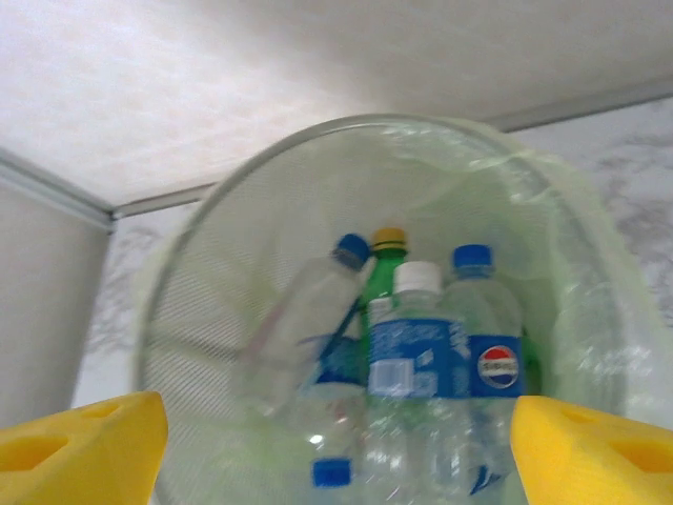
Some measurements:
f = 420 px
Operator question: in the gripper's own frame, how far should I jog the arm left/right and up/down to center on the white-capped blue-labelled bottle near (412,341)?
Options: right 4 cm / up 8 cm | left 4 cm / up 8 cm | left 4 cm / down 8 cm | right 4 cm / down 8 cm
right 4 cm / down 8 cm
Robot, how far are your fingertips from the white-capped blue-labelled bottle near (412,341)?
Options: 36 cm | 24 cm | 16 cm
16 cm
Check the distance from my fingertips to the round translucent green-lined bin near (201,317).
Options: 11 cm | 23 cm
23 cm
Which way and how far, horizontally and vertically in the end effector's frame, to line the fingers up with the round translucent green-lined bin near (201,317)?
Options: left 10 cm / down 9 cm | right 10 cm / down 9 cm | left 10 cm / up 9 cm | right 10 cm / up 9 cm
left 10 cm / down 9 cm
